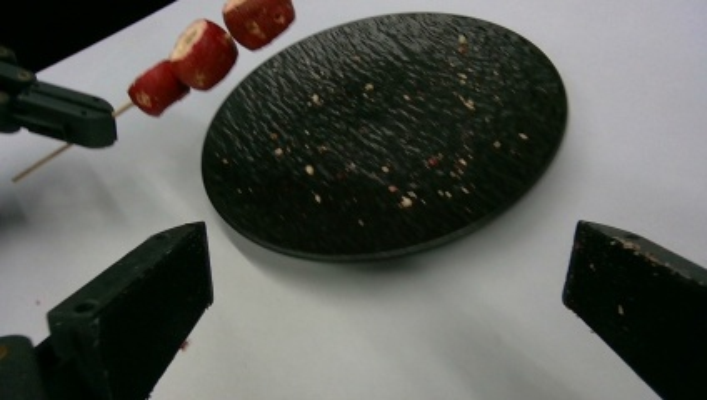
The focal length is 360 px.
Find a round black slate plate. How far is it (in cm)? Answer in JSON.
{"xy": [384, 137], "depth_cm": 21.2}
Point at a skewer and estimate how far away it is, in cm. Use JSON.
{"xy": [57, 152], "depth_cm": 30.5}
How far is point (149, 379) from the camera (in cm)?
6.6
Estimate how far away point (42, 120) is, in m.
0.19
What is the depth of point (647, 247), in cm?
7.0
